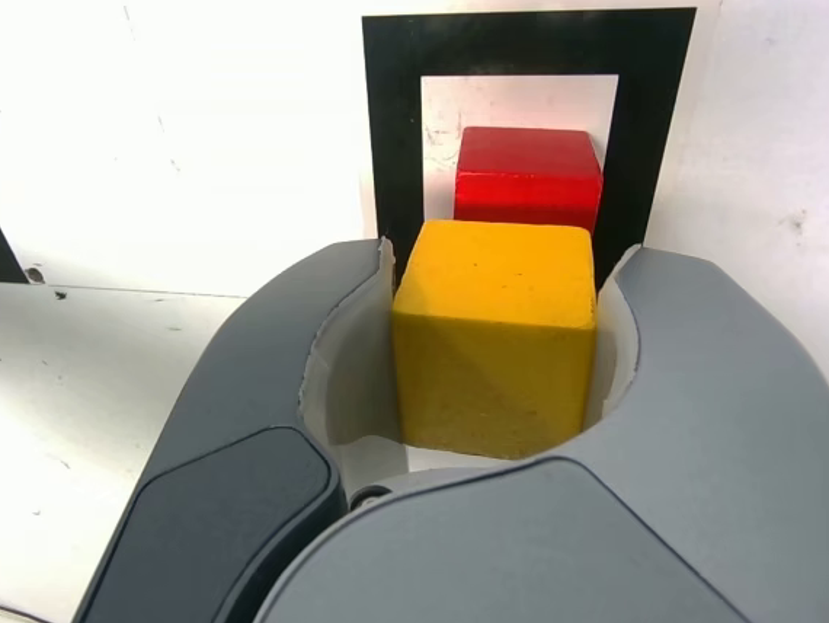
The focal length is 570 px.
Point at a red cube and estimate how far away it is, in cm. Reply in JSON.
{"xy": [518, 176], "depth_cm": 15.4}
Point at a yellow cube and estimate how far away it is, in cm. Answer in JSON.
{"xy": [492, 319], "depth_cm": 10.8}
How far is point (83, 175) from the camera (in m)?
0.226
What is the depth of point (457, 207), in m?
0.162
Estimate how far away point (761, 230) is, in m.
0.194
